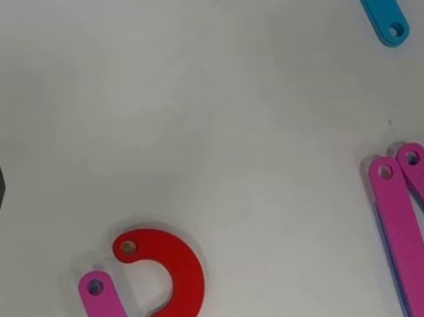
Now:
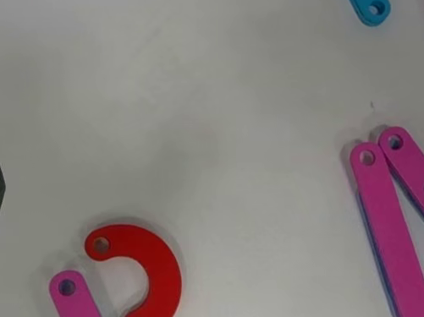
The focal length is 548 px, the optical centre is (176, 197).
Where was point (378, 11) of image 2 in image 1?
[398, 33]
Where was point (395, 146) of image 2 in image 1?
[412, 162]
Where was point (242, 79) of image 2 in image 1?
[266, 95]
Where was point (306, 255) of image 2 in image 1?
[325, 264]
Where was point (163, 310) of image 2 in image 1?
[186, 313]
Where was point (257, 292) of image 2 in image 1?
[277, 298]
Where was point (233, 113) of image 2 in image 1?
[257, 126]
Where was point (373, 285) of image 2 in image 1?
[389, 295]
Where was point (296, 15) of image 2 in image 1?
[319, 35]
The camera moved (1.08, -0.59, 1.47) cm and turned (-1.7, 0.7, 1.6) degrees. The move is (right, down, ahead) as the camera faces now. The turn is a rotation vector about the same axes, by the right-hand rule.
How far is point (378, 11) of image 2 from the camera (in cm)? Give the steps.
Same point in image 1: (398, 33)
Lens distortion: small
With the camera's turn undone = (398, 33) rotated by (1.7, -0.7, -1.6) degrees = (387, 10)
Parallax in x = 387 - 378 = 9 px, too small to triangulate
Depth: about 33.8 cm
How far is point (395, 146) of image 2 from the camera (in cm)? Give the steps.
Same point in image 1: (412, 162)
Lens distortion: small
With the camera's turn undone = (412, 162) rotated by (1.7, -0.7, -1.6) degrees = (403, 139)
Parallax in x = 403 - 395 = 8 px, too small to triangulate
Depth: about 32.8 cm
